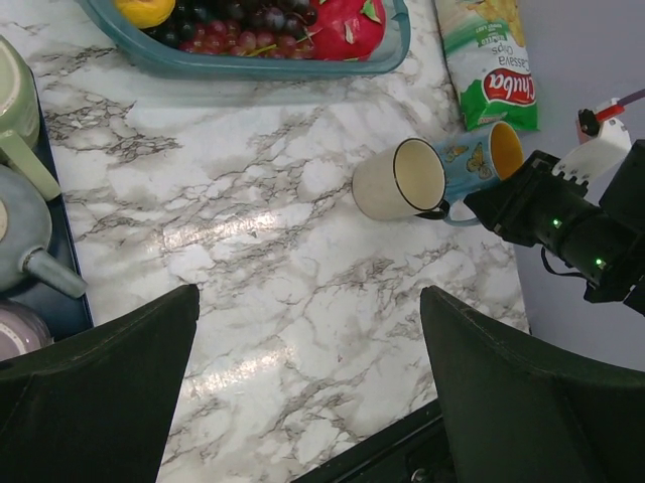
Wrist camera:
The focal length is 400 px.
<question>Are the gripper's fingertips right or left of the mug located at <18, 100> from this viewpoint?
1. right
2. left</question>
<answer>1.</answer>
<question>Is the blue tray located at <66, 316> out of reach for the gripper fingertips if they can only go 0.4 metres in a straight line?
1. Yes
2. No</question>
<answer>2.</answer>
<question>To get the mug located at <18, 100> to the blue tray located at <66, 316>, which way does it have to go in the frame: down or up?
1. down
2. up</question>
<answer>1.</answer>
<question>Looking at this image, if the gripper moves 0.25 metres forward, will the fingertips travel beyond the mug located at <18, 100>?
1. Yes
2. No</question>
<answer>1.</answer>
